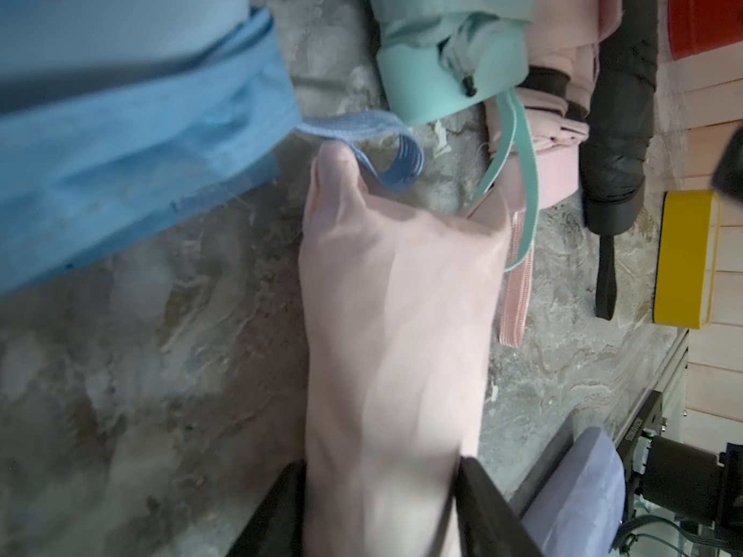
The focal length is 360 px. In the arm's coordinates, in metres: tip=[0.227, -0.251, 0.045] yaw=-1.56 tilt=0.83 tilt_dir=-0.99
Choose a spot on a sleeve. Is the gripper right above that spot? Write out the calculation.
Sleeve: at (395, 303)
Going straight down, the gripper lands at: (382, 475)
Error right in the picture ≈ -0.009 m (measured parallel to the ground, though from here the point appears right of the landing spot)
Error up in the picture ≈ 0.045 m
Picture right, in the arm's axes = (cos(yaw), sin(yaw)) = (cos(-1.56), sin(-1.56)) = (0.011, -1.000)
Picture up, in the arm's axes = (-sin(yaw), cos(yaw)) = (1.000, 0.011)
Move = error right × picture right + error up × picture up = -0.009 × (0.011, -1.000) + 0.045 × (1.000, 0.011) = (0.045, 0.009) m
New position = tip + move = (0.227, -0.251) + (0.045, 0.009) = (0.272, -0.242) m
Length of the move = √(0.045² + 0.009²) = 0.046 m
Lined up (within 0.02 m)? 0.046 ≥ 0.02, so no
